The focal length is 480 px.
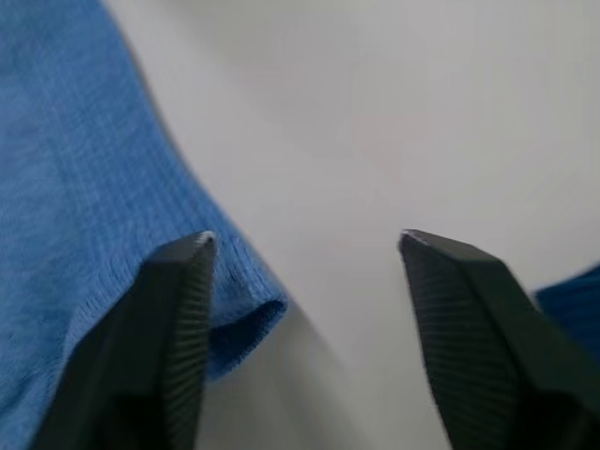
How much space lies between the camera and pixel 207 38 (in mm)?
167

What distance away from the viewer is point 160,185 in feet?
0.461

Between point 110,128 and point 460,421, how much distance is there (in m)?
0.129

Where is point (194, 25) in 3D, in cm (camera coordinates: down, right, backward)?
(-7.3, -3.8, -16.9)

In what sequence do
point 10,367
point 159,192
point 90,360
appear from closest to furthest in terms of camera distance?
point 90,360 → point 10,367 → point 159,192

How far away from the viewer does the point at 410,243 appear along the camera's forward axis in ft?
0.359

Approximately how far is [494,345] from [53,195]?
0.126 m

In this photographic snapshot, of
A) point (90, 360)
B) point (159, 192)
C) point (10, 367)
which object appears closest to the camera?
point (90, 360)

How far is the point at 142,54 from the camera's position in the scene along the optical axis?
0.529 feet

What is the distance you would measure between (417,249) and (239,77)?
0.302 ft

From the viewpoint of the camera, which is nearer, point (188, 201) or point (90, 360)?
point (90, 360)

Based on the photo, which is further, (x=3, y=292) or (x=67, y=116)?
(x=67, y=116)

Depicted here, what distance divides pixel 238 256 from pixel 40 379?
0.057m

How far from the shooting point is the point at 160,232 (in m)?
0.131

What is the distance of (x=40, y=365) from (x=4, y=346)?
0.011 metres

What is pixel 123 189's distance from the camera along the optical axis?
0.461ft

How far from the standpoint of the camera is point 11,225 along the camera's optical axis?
13.5 cm

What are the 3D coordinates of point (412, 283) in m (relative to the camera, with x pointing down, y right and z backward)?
(0.013, 0.025, -0.111)

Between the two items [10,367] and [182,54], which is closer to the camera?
[10,367]

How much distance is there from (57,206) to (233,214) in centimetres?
5.3

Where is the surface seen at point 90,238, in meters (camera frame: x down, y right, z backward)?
(0.004, -0.059, -0.133)

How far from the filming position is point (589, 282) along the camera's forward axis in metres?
0.130

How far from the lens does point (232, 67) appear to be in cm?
16.3
